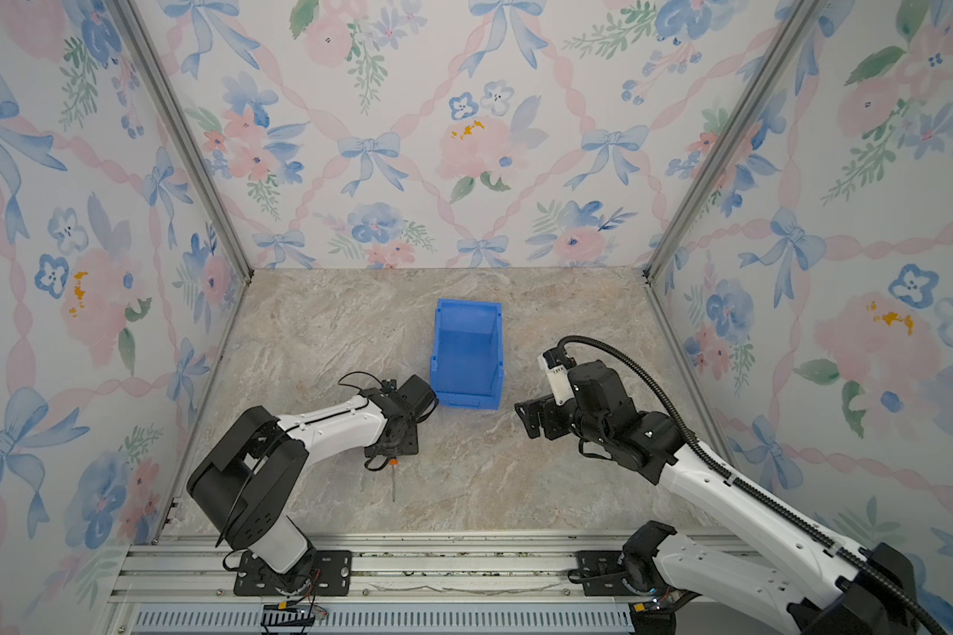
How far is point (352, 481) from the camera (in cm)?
86.1
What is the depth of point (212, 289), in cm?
109.3
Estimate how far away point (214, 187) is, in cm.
103.3
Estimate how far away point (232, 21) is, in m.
0.78
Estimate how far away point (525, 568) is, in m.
0.77
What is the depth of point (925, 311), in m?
0.57
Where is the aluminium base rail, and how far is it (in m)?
(386, 568), 0.775 m
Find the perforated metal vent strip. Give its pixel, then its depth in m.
(232, 620), 0.715 m
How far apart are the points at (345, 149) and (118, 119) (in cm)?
42.5
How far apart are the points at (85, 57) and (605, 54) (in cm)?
91.0
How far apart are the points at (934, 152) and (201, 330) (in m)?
1.35
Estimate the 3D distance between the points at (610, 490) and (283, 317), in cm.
86.7
